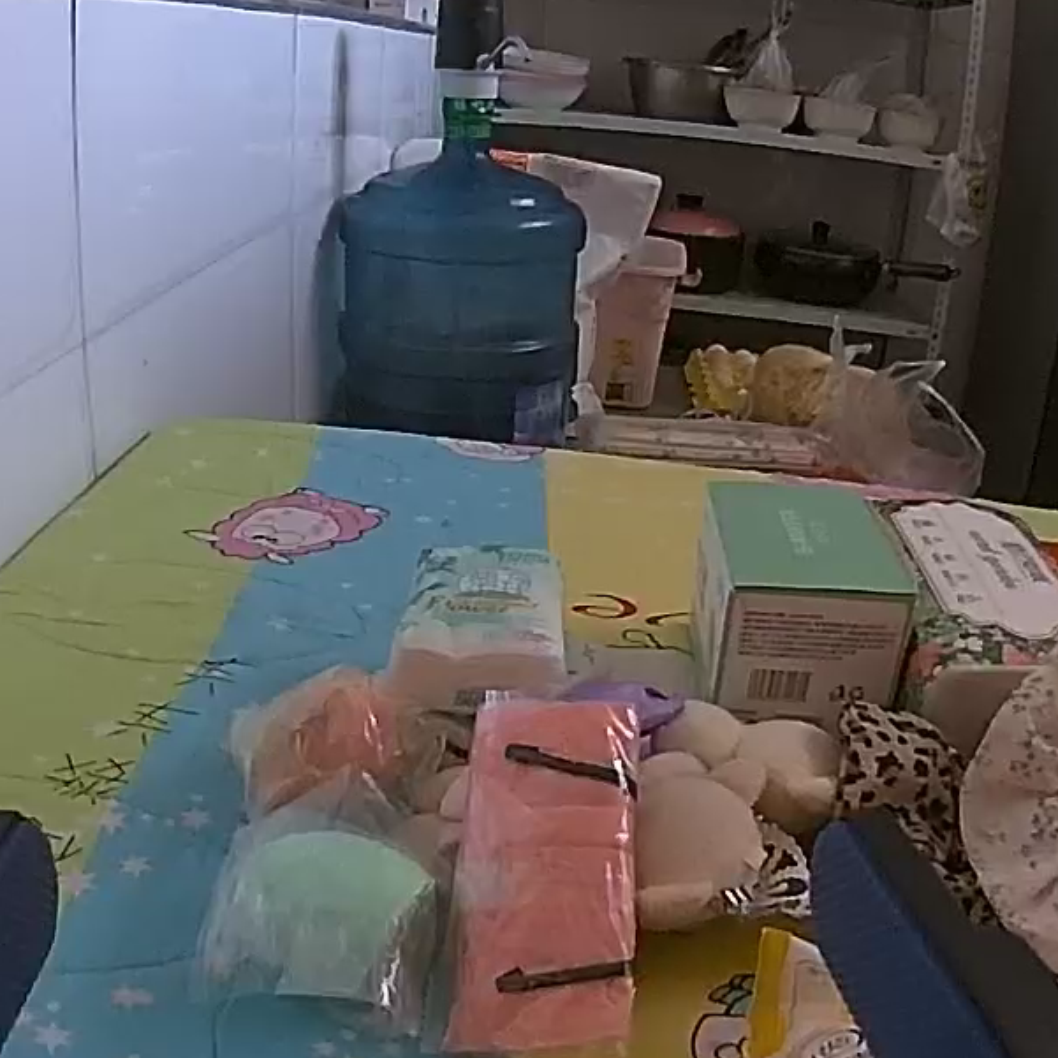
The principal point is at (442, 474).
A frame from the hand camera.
Estimate where the beige plush toy is relative to the camera in 3D, returning x, y, z in centimetres with axes x forward, y left, z up.
(28.0, -7.5, -7.3)
